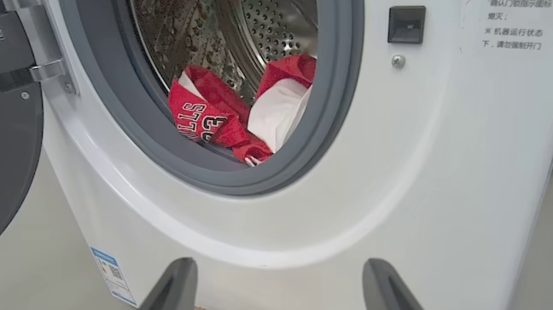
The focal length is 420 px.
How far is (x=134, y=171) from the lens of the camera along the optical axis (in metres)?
0.532

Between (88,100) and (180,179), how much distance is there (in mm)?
154

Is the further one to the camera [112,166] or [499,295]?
[112,166]

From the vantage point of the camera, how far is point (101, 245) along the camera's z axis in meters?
0.641

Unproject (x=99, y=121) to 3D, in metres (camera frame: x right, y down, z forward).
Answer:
(-0.221, -0.041, 0.530)

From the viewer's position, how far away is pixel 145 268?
594 mm

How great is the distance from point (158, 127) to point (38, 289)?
553 mm

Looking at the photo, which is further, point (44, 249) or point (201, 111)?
point (44, 249)

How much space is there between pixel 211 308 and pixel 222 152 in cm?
21.0

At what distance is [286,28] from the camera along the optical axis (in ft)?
2.554

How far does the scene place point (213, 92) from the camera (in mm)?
551

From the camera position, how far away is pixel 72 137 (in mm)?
546

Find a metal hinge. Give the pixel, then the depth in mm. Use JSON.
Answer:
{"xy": [36, 25], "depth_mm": 490}

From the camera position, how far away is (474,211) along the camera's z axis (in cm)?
28.6

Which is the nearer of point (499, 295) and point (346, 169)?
point (499, 295)

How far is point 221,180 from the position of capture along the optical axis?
0.445 meters

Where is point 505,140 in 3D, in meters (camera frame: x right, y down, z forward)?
(0.137, -0.008, 0.260)

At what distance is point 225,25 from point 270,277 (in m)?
0.524
